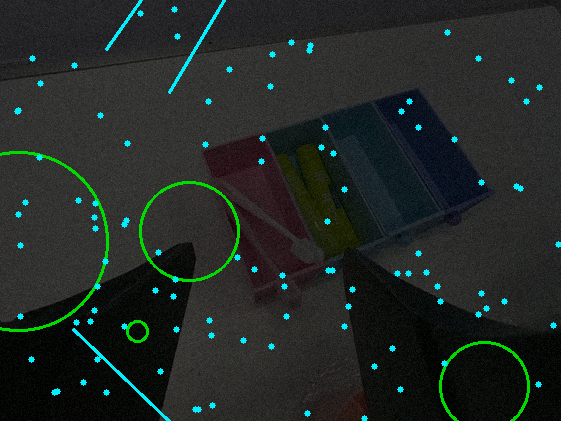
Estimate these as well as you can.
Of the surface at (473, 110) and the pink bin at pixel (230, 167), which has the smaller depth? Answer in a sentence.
The pink bin at pixel (230, 167) is the nearer one.
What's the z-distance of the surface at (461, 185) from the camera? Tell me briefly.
Approximately 43.4 cm.
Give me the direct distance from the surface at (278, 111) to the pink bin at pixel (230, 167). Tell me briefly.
Looks like 12.9 cm.
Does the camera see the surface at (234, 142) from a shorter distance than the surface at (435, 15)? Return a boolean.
True
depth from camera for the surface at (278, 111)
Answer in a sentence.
The depth is 49.9 cm.
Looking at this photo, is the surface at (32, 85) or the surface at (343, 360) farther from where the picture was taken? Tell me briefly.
The surface at (32, 85), I'd say.
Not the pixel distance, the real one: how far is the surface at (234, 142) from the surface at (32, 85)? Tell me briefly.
Roughly 32.3 cm.
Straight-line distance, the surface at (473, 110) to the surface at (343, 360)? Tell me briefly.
43.5 cm
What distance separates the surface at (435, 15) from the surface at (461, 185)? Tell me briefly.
About 39.6 cm apart.
